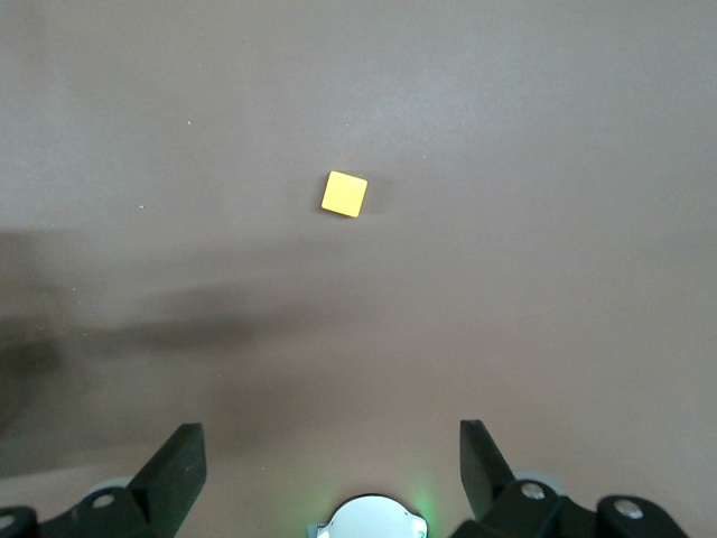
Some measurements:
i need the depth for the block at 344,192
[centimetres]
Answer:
58.5 cm
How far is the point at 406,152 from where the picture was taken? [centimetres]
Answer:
60.8 cm
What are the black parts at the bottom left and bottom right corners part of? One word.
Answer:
Gripper
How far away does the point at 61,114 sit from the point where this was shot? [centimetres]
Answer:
58.5 cm
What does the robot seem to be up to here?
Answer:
Probably reaching to pick something up
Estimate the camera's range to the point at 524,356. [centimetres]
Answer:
68.3 cm
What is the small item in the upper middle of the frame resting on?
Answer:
It's resting on a plain grey-brown surface.
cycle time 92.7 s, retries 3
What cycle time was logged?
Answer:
92.7 s
